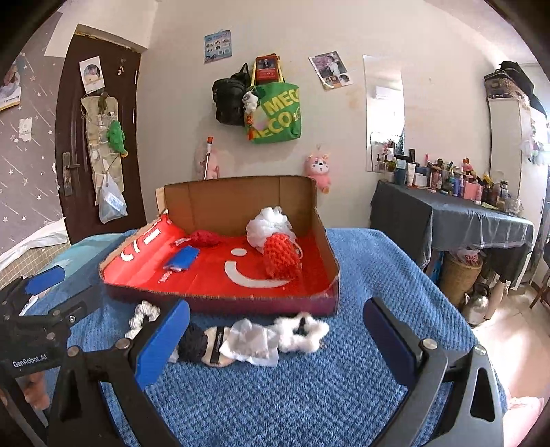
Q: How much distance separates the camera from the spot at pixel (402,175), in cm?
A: Approximately 111 cm
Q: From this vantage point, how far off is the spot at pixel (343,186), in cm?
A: Approximately 133 cm
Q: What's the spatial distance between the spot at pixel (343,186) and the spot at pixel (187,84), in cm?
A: Approximately 134 cm
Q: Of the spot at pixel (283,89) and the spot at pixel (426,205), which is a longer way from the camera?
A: The spot at pixel (283,89)
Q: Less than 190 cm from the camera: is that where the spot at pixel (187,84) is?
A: Yes
